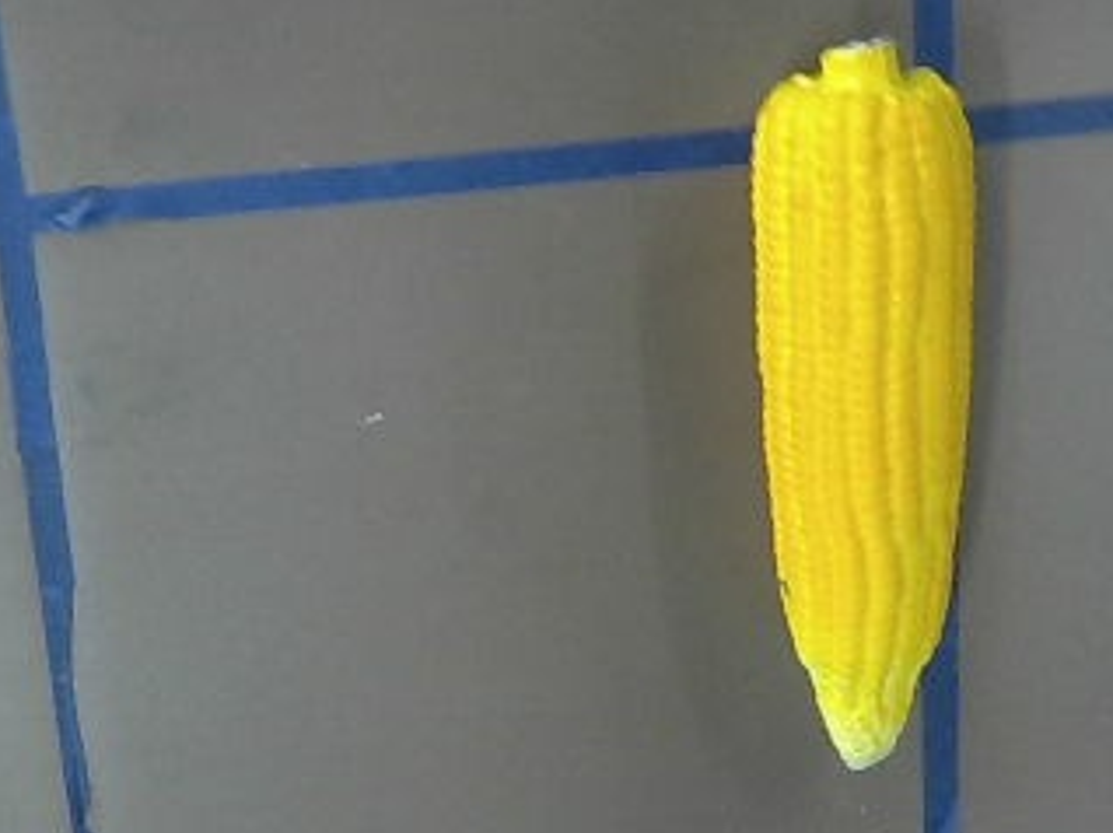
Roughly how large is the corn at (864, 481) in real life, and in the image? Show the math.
Real span: about 18.7 cm
Endpoints: (864, 43), (864, 768)
Span in the image = 768 - 43 = 725 px
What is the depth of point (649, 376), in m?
0.43
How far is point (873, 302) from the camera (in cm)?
37.7
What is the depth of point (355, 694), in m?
0.45
